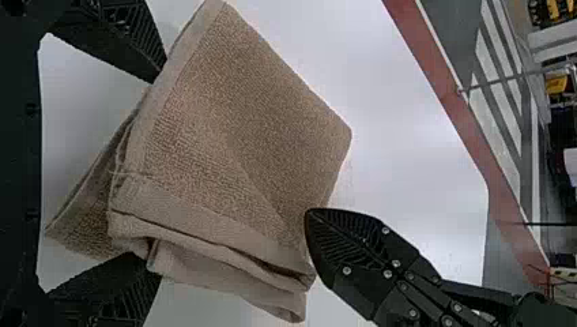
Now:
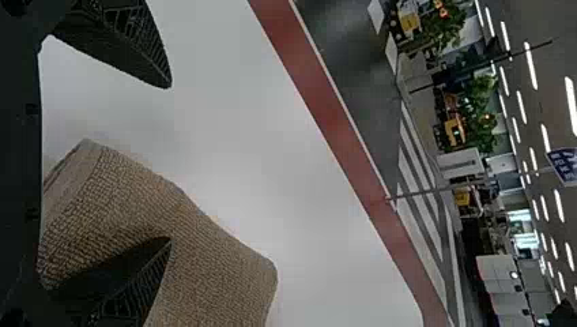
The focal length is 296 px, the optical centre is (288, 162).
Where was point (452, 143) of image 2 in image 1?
[553, 15]
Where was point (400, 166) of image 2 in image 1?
[478, 53]
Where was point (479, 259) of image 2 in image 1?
[567, 152]
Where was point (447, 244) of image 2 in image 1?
[528, 138]
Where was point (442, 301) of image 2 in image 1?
[516, 195]
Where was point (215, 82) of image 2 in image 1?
out of view
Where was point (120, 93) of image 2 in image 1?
out of view
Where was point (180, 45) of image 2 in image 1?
out of view
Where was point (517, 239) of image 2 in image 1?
out of view
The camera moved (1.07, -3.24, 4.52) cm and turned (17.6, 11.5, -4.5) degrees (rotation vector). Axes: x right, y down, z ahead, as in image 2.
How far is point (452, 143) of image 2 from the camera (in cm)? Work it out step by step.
Same point in image 1: (553, 15)
Lens distortion: small
With the camera's turn undone = (553, 15) rotated by (-17.6, -11.5, 4.5) degrees = (451, 142)
Parallax in x = 451 − 452 = -1 px, too small to triangulate
Depth ≈ 778.8 cm
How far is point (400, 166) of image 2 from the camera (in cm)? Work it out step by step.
Same point in image 1: (478, 53)
Lens distortion: small
With the camera's turn undone = (478, 53) rotated by (-17.6, -11.5, 4.5) degrees = (399, 165)
Parallax in x = 399 − 400 = -1 px, too small to triangulate
Depth ≈ 441.5 cm
